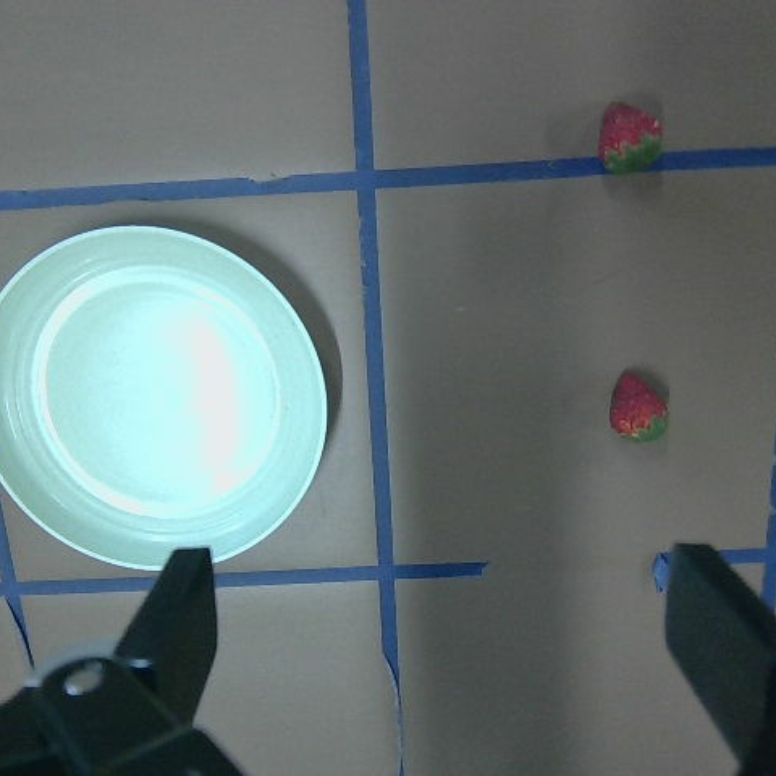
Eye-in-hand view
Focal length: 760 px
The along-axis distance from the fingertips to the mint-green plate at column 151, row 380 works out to 276 millimeters.
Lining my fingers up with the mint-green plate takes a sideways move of 153 millimeters to the left.
